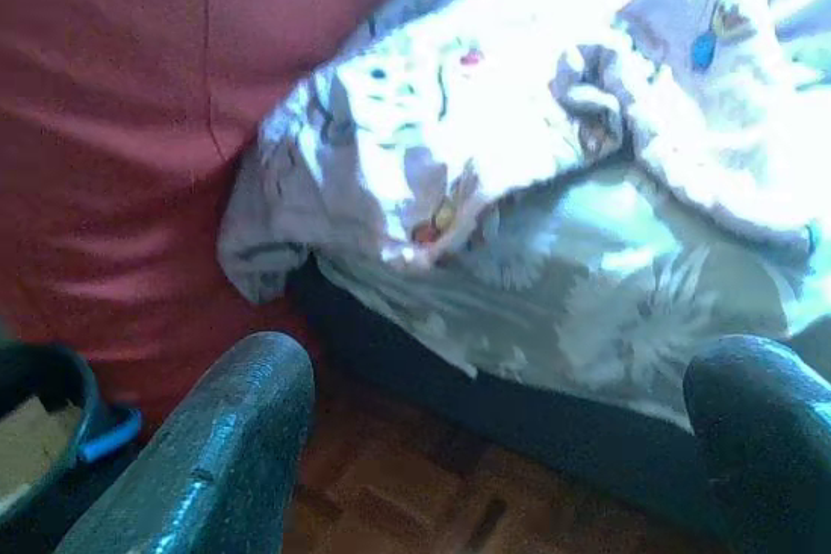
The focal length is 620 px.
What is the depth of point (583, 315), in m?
0.536
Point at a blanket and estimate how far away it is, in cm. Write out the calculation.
Pixel: (389, 158)
Opposite edges: (253, 149), (791, 104)
Size in the image = √((791 - 253)² + (149 - 104)²) = 540 px
True size ≈ 54.1 cm
Distance from the camera = focal length · true size / size in the image = 620 · 54.1 / 540 = 62.1 cm
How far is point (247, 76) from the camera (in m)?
0.667
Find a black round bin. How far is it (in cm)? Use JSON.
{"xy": [97, 436], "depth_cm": 67.1}
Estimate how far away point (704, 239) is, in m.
0.474
